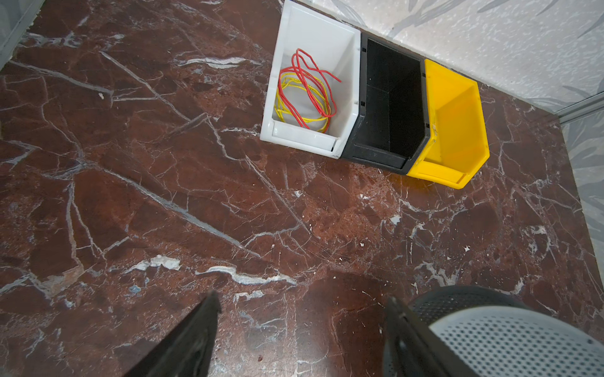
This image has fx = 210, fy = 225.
Were the grey round spool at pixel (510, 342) exchanged with an item placed at the very middle of the picture, in which direction, left or right, would the grey round spool be carried?
Options: left | right
=> left
Which word, right or left, makes 'the grey round spool is not to the ___ of the gripper' true from the camera's view?
Options: right | left
=> left
